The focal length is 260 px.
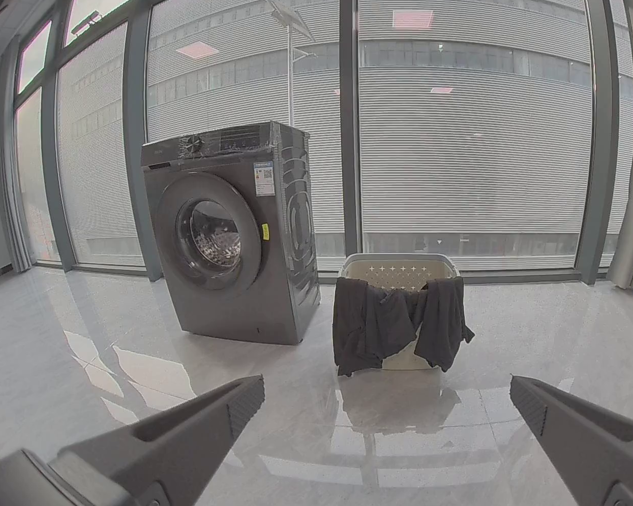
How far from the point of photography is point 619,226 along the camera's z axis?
97.8cm

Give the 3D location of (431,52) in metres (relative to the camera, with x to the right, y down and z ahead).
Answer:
(0.545, -1.065, 1.077)

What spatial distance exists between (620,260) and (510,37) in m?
1.460

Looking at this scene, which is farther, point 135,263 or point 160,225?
point 135,263

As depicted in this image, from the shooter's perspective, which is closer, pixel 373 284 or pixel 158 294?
pixel 373 284

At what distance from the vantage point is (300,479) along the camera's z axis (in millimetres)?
539

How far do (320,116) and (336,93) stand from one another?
0.505ft

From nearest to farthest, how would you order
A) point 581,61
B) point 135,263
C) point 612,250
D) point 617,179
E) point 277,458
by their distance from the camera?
point 277,458
point 581,61
point 617,179
point 612,250
point 135,263

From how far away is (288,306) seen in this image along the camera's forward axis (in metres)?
0.989

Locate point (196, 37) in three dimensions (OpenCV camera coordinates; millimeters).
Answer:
(-848, -1340, 1375)

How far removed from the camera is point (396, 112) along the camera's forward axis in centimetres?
124.2

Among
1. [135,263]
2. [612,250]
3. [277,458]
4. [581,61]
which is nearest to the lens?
[277,458]

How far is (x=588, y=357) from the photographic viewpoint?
24.66 inches

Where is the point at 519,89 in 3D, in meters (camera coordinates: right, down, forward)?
(1.049, -0.907, 1.000)

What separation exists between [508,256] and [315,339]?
122.2 centimetres

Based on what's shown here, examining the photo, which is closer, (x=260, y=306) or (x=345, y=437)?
(x=345, y=437)

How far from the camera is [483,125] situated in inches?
44.58

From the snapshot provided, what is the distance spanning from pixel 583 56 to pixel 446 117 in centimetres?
101.1

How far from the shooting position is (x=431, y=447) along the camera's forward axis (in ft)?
1.804

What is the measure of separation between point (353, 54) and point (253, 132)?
0.725 meters

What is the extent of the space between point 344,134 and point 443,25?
0.826 meters

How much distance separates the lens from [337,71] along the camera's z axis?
124.7cm

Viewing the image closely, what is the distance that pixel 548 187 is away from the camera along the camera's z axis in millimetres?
1119
